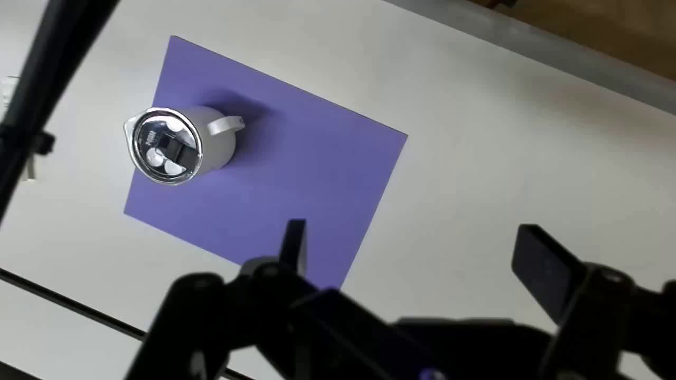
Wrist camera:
Q: For this image, determine the depth of point (302, 202).
A: 52 centimeters
Q: How far into the scene is point (636, 196), counting from the camera?
A: 47 centimeters
Q: How far away does point (642, 231) sit from the point where this was shot?
A: 48 centimeters
Q: what is distance of point (559, 143) to the camera
A: 46 centimeters
Q: how far between point (222, 229) and point (636, 196)
A: 53 centimeters
Q: So how far away from us is point (222, 229) in this picture?
A: 54 centimeters
Q: Along the viewing direction, how far away is point (32, 210)?
A: 58 centimeters
